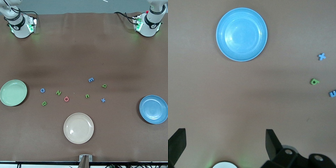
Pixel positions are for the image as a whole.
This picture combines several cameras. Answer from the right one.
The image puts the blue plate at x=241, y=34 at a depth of 546 mm.
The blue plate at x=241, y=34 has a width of 202 mm.
